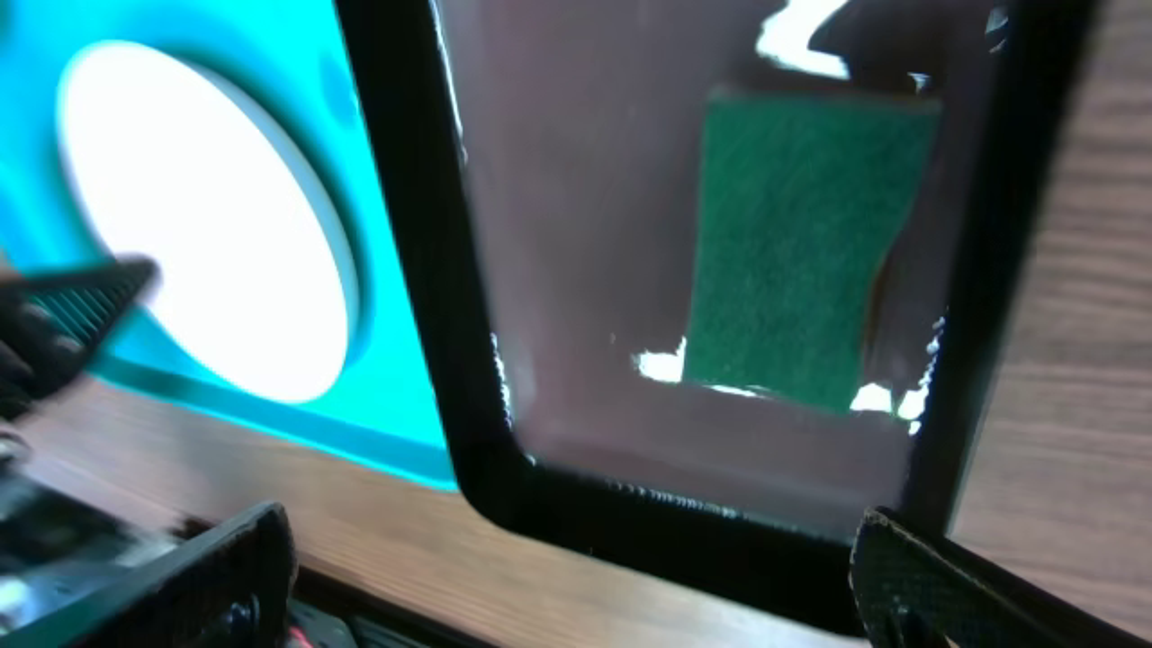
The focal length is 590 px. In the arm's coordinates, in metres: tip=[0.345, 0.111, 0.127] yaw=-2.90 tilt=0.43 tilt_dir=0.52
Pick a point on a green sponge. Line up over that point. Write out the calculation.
Green sponge: at (814, 161)
Where the gripper would land: (714, 268)
Gap right in the image ≈ 0.021 m
Gap up in the image ≈ 0.037 m
Image right, in the arm's axes = (cos(yaw), sin(yaw)) = (cos(-2.90), sin(-2.90)) = (-0.971, -0.239)
Image up, in the arm's axes = (-sin(yaw), cos(yaw)) = (0.239, -0.971)
Move = gap right × image right + gap up × image up = 0.021 × (-0.971, -0.239) + 0.037 × (0.239, -0.971) = (-0.012, -0.041) m
Target = tip + move = (0.345, 0.111) + (-0.012, -0.041) = (0.333, 0.070) m
Length of the move = √((-0.012)² + (-0.041)²) = 0.043 m
Already lined up (within 0.02 m)? 0.043 ≥ 0.02, so no
